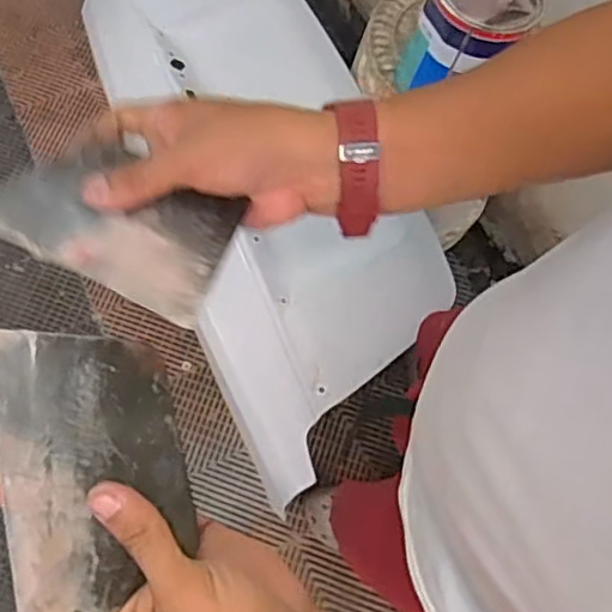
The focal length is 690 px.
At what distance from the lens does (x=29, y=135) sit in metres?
1.65

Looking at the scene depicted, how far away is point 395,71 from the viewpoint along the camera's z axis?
1137 millimetres

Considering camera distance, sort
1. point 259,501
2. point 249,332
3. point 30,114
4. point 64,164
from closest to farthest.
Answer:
point 64,164, point 249,332, point 259,501, point 30,114

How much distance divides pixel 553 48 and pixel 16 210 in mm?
310

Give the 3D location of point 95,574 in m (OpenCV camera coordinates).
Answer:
(-0.099, 0.125, 0.328)

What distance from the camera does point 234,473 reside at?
4.779 ft

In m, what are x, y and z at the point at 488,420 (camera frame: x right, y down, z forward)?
(0.103, 0.065, 0.413)

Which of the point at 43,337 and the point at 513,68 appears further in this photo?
the point at 513,68

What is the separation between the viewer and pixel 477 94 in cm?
37.6

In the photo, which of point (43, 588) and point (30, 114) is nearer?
point (43, 588)

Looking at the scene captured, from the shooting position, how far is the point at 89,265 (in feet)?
1.16

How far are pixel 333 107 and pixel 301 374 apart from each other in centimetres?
74.9

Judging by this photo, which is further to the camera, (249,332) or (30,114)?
(30,114)

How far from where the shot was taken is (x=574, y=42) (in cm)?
37.3

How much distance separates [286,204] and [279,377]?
73.4cm

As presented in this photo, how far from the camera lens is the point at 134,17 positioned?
1.28m

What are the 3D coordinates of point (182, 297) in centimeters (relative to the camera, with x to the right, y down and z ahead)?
(-6.4, -0.4, 35.4)

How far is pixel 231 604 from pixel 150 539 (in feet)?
0.15

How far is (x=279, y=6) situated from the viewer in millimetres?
1295

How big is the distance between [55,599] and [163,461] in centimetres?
8.2

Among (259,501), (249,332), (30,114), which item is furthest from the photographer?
(30,114)

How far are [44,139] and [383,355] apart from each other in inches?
41.56

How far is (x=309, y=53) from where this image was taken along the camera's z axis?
128.5cm
